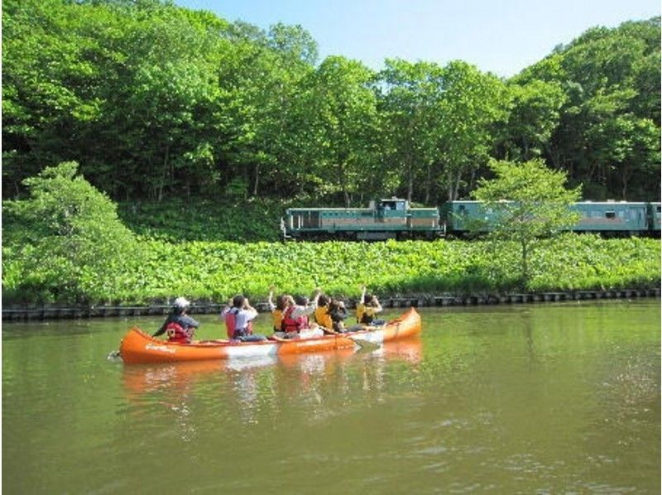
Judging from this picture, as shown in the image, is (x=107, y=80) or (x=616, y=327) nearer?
(x=616, y=327)

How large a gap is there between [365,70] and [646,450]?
124 ft

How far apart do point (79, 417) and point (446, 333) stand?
11483mm

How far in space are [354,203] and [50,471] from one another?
3782 centimetres

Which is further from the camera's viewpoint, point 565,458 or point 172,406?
point 172,406

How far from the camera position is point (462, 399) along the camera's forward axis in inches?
433

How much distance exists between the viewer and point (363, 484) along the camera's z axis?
23.8 ft

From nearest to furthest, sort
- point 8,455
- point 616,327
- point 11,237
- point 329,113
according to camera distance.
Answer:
point 8,455 < point 616,327 < point 11,237 < point 329,113

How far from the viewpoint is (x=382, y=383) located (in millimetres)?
12516

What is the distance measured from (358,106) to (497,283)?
15901mm

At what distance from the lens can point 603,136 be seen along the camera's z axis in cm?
4806

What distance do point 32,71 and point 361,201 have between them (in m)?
20.7

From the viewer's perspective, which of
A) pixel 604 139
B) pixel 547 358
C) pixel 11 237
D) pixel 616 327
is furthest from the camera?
pixel 604 139

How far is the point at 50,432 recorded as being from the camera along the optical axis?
949cm

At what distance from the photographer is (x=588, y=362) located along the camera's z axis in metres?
14.0

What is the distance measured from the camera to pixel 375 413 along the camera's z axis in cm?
1020

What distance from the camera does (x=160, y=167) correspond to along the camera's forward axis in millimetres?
41562

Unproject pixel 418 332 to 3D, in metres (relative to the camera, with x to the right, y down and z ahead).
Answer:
(2.31, 2.25, 18.72)

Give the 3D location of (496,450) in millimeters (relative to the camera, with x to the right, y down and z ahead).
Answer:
(1947, 2396, 8336)

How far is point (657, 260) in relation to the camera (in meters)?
34.4

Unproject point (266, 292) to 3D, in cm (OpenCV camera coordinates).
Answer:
(-244, 172, 2692)

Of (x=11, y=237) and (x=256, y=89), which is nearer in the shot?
(x=11, y=237)

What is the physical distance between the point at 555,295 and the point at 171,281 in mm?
15646
